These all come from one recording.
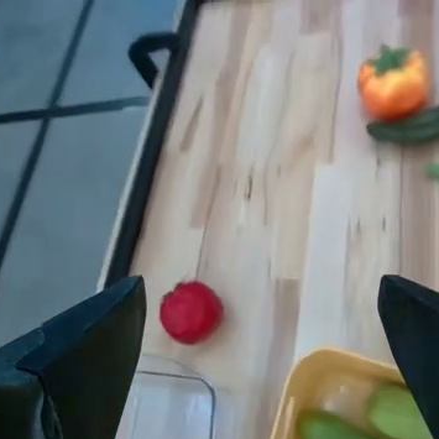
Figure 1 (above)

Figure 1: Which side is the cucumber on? right
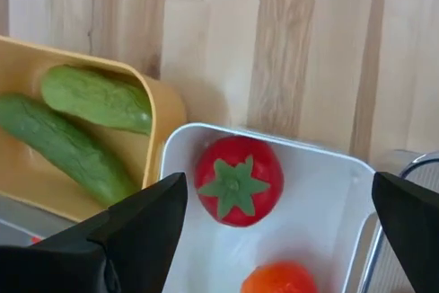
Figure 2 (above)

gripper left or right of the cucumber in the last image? right
